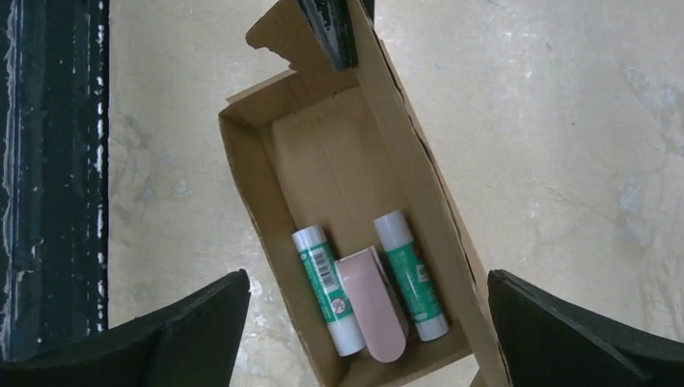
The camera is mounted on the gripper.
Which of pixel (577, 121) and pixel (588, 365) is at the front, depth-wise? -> pixel (588, 365)
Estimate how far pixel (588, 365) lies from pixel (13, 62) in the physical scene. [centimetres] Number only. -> 39.4
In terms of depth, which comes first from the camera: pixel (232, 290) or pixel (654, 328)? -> pixel (232, 290)
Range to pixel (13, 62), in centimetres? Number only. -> 31.9
